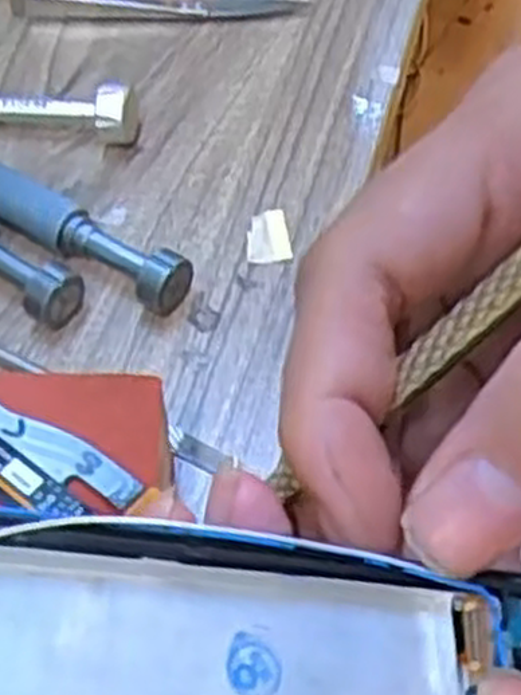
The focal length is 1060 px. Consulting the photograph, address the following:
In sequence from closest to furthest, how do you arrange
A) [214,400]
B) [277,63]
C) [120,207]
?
[214,400] < [120,207] < [277,63]

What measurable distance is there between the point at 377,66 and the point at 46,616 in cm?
28.2

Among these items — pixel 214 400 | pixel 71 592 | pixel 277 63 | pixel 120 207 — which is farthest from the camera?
pixel 277 63

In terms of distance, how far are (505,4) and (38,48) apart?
1.287m

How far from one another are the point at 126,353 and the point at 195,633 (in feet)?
0.575

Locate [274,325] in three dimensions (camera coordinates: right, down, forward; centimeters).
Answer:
(0.4, -0.6, 31.3)

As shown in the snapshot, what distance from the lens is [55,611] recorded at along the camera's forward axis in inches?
5.22

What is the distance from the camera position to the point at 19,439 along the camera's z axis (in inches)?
9.73

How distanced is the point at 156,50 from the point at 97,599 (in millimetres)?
282

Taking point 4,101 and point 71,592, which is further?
point 4,101

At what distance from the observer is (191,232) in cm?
33.2

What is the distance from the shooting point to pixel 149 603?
0.454 ft

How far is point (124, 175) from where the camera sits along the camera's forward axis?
347 mm

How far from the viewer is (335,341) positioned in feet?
0.555

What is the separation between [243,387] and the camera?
0.302 metres

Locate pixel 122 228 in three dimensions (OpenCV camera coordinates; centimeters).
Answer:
(-4.3, -3.7, 33.4)

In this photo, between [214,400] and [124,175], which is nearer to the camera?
[214,400]

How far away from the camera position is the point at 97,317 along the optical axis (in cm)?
31.6

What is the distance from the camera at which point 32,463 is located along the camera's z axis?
243 mm

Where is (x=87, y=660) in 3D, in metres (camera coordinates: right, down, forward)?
(-0.022, 0.040, 0.132)

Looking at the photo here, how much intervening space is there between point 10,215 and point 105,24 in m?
0.097

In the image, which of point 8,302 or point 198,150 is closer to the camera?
point 8,302

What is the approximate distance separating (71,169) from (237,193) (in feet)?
0.182
